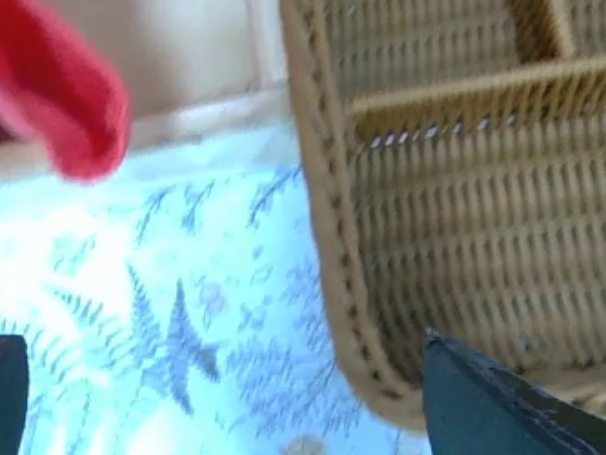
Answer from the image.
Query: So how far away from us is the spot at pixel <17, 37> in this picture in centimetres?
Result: 20.5 cm.
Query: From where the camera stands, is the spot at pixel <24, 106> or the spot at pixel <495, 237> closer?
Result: The spot at pixel <24, 106>.
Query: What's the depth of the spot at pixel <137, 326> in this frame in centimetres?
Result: 35.2 cm.
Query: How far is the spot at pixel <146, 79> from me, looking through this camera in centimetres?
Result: 37.9 cm.
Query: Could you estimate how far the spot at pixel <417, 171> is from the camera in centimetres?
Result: 35.2 cm.
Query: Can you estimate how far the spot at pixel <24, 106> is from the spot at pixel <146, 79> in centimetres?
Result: 17.3 cm.
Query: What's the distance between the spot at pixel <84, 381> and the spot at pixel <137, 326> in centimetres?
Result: 3.4 cm.
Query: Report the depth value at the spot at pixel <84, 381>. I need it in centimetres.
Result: 34.8 cm.
